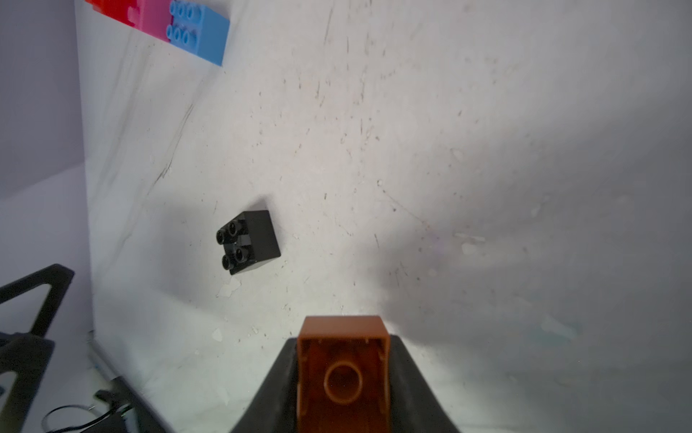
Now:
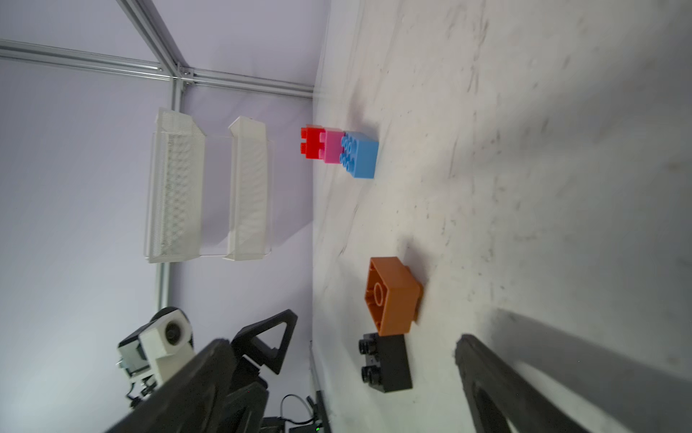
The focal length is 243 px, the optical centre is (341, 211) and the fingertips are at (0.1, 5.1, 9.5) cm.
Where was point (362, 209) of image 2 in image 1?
[200, 107]
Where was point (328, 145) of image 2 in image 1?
[150, 7]
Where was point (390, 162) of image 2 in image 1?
[248, 42]
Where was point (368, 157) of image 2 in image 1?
[216, 34]
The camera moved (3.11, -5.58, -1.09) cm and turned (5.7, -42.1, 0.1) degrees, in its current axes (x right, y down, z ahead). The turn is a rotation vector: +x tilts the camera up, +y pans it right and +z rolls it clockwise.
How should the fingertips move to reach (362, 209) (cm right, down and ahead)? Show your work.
Match in image 1: (200, 107)
Lens distortion: small, but non-square pixels can throw off triangulation
Estimated depth ≈ 25.7 cm
Right of the camera = (x − centre x) × depth / focal length = (362 − 341) × 25.7 / 243 = 2.2 cm
Down from the camera = (y − centre y) × depth / focal length = (209 − 211) × 25.7 / 243 = -0.2 cm
Offset = (right, down, depth) − fingertips = (2.2, -0.2, 25.7) − (0.1, 5.1, 9.5) = (2.1, -5.3, 16.2) cm
Between the fingers? no
